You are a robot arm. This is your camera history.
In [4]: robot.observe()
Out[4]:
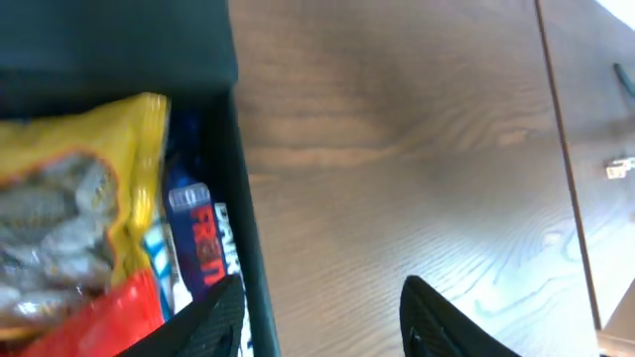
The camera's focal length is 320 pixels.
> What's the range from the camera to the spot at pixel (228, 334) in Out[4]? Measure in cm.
Around 8.3 centimeters.
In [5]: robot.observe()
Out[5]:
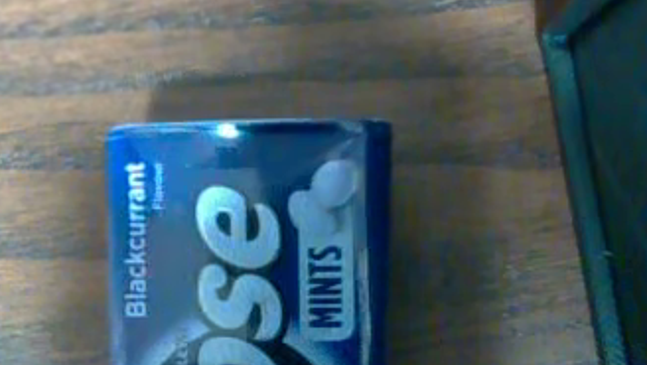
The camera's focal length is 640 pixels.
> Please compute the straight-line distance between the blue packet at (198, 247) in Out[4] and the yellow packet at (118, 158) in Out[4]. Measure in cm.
Roughly 4.7 centimeters in a straight line.
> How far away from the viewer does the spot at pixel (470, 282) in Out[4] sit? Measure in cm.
It's 38.5 centimeters away.
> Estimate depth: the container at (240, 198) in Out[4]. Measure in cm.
The camera is 15.0 centimeters from the container at (240, 198) in Out[4].
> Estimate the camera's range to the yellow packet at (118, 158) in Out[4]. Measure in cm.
Estimated at 12.5 centimeters.
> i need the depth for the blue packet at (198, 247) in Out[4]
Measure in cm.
Around 13.6 centimeters.
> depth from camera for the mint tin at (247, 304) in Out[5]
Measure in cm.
The depth is 8.1 centimeters.
